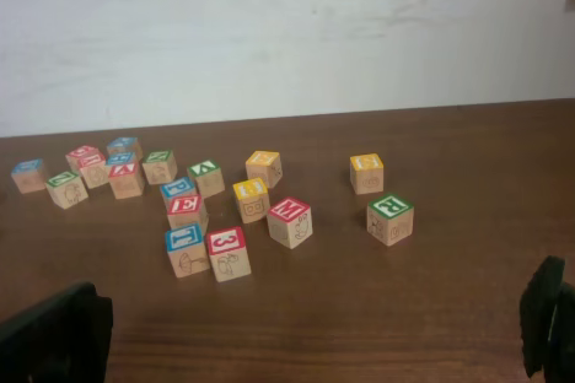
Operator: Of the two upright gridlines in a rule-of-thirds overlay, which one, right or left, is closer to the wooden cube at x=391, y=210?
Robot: right
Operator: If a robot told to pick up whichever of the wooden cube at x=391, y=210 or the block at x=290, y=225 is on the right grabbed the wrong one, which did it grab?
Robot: the block
